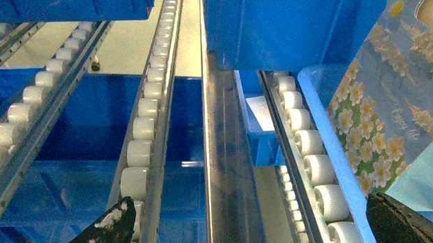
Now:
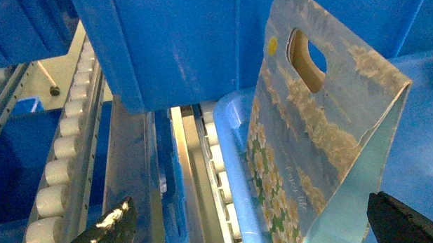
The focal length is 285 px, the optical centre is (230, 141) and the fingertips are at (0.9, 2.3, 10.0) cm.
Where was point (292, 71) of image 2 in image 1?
[422, 25]
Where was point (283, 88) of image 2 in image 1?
[407, 41]
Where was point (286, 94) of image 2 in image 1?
[410, 45]
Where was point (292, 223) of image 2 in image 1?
[391, 159]
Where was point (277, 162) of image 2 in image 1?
[379, 109]
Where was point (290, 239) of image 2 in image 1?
[384, 175]
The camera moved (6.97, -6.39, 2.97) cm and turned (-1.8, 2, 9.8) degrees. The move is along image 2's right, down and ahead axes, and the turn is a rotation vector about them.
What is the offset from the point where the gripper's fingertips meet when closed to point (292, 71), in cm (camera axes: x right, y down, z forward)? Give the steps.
Same point in image 1: (422, 25)
Lens distortion: small
Without the rotation = (422, 25) rotated by (1.8, -2, -9.8) degrees = (388, -13)
Parallax in x = 388 - 292 = 96 px
Pixels from centre = 388 - 230 = 158 px
Depth = (focal length * move right - pixels from centre * move ahead) / parallax = (285 * 6.97 - 158 * 2.97) / 96 = (1986.45 - 469.26) / 96 = 1517.19 / 96 = 15.8 cm
Right of the camera = (x - centre x) * depth / focal length = (292 - 230) * 15.8 / 285 = 3.4 cm
Down from the camera = (y - centre y) * depth / focal length = (71 - 141) * 15.8 / 285 = -3.9 cm
From the fingertips = (right, down, depth) - fingertips = (3.4, -3.9, 15.8) - (0.9, 2.3, 10.0) = (2.5, -6.2, 5.8) cm
Is that point where the fingertips would close? no
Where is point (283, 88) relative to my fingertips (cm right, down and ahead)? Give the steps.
Same point in image 1: (407, 41)
Lens distortion: small
Without the rotation = (407, 41) rotated by (1.8, -2, -9.8) degrees = (376, 5)
Parallax in x = 376 - 283 = 93 px
Pixels from centre = 376 - 230 = 146 px
Depth = (focal length * move right - pixels from centre * move ahead) / parallax = (285 * 6.97 - 146 * 2.97) / 93 = (1986.45 - 433.62) / 93 = 1552.83 / 93 = 16.7 cm
Right of the camera = (x - centre x) * depth / focal length = (283 - 230) * 16.7 / 285 = 3.1 cm
Down from the camera = (y - centre y) * depth / focal length = (88 - 141) * 16.7 / 285 = -3.1 cm
From the fingertips = (right, down, depth) - fingertips = (3.1, -3.1, 16.7) - (0.9, 2.3, 10.0) = (2.2, -5.4, 6.7) cm
Is that point where the fingertips would close? no
